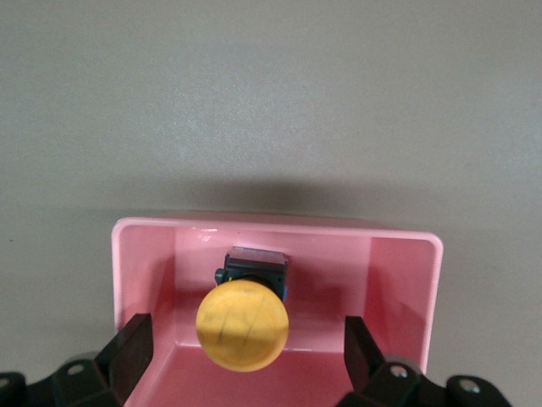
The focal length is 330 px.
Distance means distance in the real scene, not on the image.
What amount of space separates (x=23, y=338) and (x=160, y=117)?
0.570 feet

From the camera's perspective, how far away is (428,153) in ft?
0.69

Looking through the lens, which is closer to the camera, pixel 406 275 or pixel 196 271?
pixel 406 275

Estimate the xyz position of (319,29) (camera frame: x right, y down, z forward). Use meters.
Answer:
(0.028, -0.106, 0.197)

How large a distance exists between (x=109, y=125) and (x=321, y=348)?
20.0cm

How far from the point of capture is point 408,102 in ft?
0.67

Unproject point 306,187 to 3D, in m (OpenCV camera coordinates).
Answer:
(0.022, -0.011, 0.210)

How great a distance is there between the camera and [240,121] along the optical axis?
0.20 metres

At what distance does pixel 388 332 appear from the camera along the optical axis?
0.619 feet

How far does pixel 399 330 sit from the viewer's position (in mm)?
176

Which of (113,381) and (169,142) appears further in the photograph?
(169,142)

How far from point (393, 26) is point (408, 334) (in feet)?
0.58

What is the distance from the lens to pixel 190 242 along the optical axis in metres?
0.21

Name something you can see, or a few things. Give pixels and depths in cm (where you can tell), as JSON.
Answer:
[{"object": "pink tray", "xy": [279, 225]}, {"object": "yellow button", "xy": [243, 327], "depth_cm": 13.2}]

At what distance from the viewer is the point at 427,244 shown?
0.15m

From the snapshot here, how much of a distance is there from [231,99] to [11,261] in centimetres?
17.6

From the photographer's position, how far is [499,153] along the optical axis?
21.1 cm

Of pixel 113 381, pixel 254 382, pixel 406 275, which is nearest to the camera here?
pixel 113 381
